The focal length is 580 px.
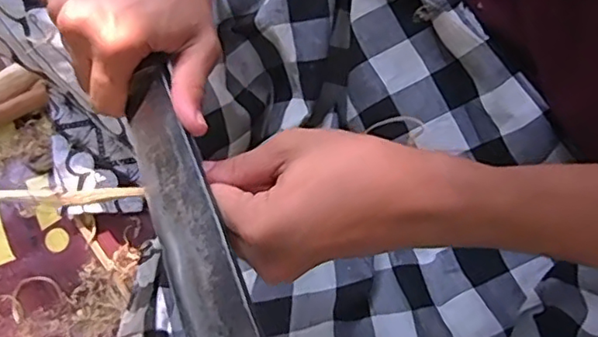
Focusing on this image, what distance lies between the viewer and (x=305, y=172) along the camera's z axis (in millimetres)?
265

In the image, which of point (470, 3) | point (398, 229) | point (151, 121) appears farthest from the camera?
point (470, 3)

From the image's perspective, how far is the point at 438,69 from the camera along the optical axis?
406mm

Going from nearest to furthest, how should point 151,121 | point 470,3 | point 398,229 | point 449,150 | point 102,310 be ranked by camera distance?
point 398,229 < point 151,121 < point 470,3 < point 449,150 < point 102,310

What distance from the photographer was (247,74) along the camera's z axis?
1.569 feet

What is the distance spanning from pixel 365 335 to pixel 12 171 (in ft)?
1.230

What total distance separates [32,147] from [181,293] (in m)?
0.353

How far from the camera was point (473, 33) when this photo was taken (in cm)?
36.6

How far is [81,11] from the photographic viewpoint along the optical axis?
0.953 feet

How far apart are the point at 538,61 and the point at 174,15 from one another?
0.703ft

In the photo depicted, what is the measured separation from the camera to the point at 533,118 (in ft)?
1.217

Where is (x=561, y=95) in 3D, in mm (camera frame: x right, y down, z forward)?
(157, -43, 359)

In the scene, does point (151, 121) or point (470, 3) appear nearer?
point (151, 121)

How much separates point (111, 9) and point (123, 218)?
279 millimetres

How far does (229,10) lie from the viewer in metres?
0.458

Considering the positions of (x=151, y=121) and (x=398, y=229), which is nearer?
(x=398, y=229)

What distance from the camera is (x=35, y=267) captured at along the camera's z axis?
1.716 ft

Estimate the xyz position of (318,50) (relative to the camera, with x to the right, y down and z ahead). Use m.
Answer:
(0.014, -0.085, 0.422)

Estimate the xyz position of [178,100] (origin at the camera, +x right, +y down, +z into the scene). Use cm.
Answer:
(-6.3, -3.5, 29.8)

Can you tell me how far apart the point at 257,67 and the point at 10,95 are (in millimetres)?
255

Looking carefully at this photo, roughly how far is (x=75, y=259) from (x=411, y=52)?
0.348m

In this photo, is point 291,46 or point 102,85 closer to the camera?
point 102,85

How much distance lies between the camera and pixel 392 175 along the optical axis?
0.270 metres
